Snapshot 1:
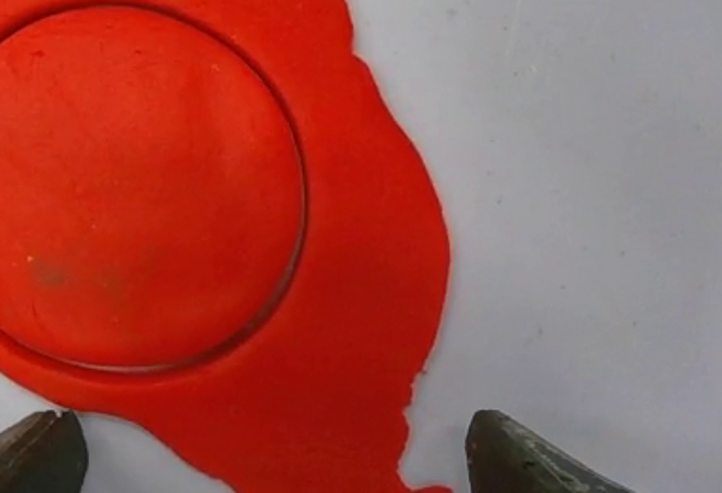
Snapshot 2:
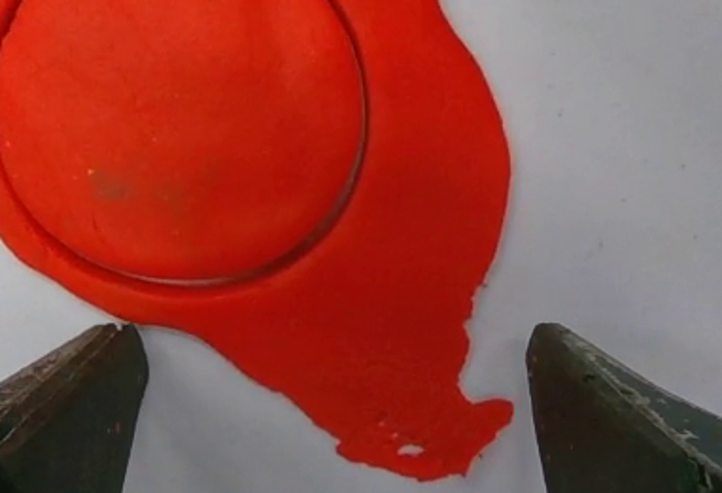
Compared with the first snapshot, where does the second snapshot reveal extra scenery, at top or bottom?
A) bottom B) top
A) bottom
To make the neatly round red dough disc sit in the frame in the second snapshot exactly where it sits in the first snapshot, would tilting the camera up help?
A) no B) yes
B) yes
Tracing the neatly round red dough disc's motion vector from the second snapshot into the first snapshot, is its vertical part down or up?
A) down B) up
A) down
